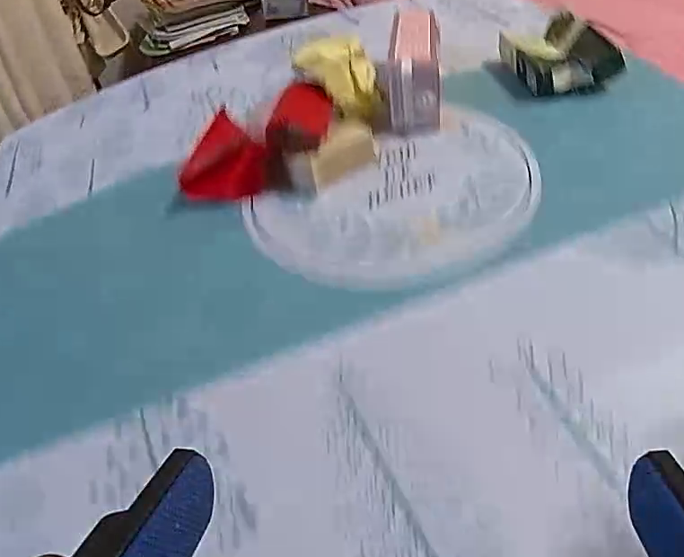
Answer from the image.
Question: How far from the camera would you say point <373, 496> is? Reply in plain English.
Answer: The distance from the camera to point <373, 496> is 22.2 cm.

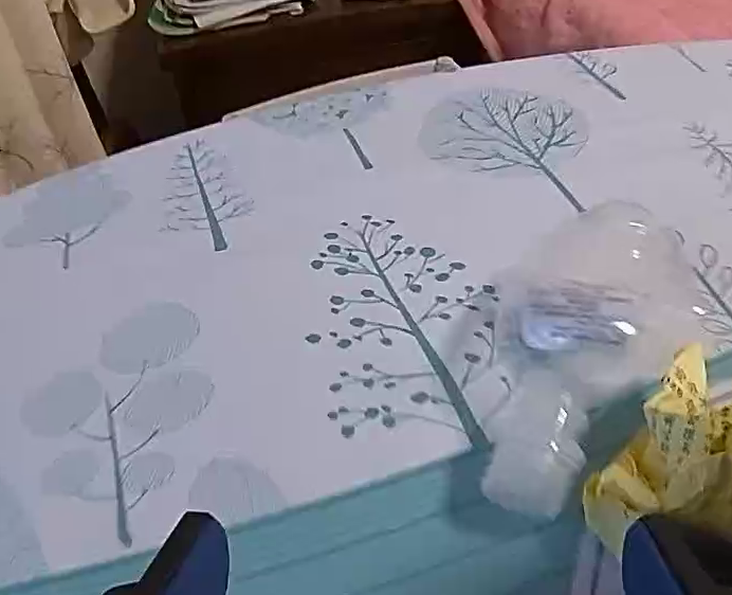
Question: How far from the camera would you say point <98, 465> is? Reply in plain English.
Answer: The distance from the camera to point <98, 465> is 22.1 cm.

